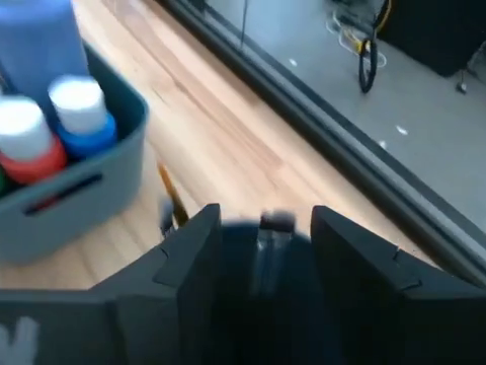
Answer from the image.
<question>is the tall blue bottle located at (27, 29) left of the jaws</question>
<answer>Yes</answer>
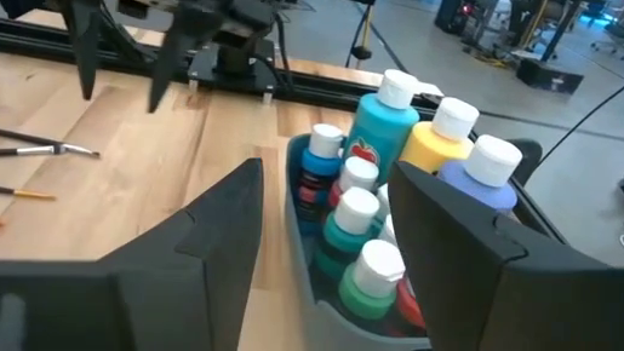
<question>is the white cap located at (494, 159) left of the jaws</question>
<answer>No</answer>
